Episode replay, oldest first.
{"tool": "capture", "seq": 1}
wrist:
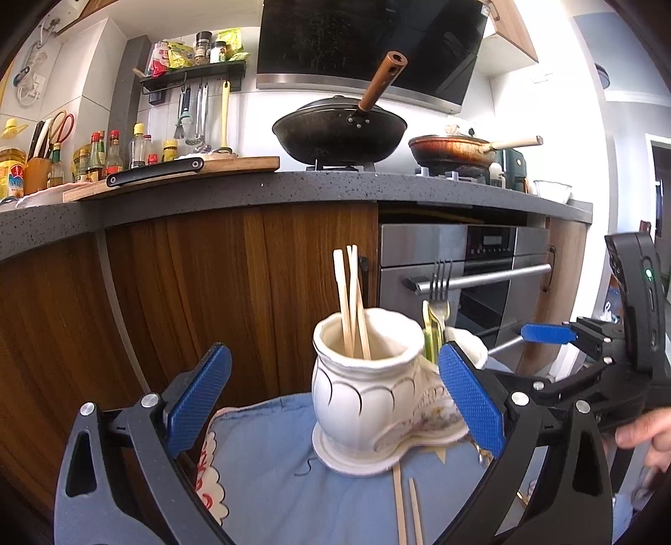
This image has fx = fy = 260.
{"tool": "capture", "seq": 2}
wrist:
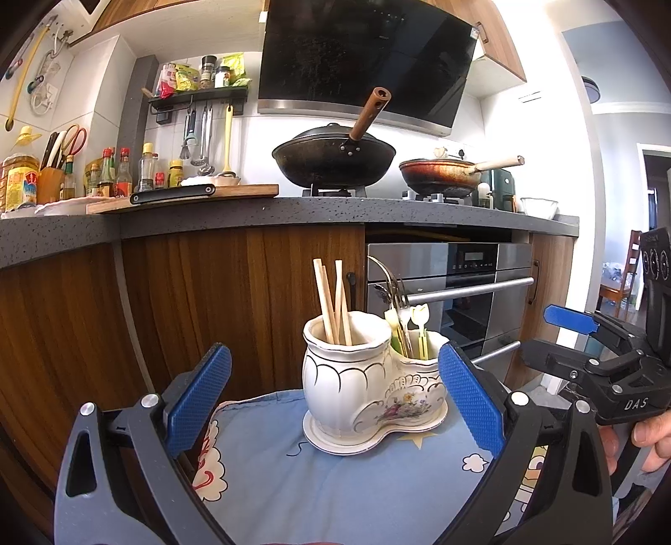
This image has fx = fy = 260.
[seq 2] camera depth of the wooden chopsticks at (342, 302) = 28 cm
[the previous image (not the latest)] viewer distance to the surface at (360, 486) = 18 cm
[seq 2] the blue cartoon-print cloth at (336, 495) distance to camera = 18 cm
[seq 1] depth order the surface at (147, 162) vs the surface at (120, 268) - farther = the surface at (147, 162)
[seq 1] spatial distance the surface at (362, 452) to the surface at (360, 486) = 5 cm
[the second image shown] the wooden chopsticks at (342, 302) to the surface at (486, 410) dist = 22 cm
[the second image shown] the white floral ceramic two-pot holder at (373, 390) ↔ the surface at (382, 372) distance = 2 cm
